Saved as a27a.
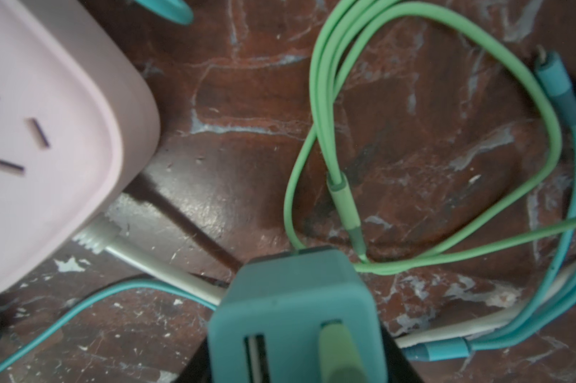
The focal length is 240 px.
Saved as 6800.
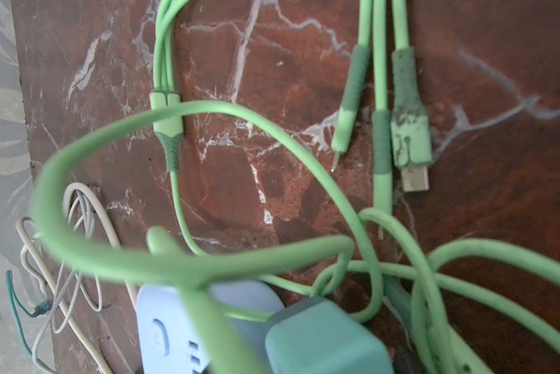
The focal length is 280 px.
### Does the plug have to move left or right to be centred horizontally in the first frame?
Left.

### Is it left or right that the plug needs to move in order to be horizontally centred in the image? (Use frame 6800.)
Left.

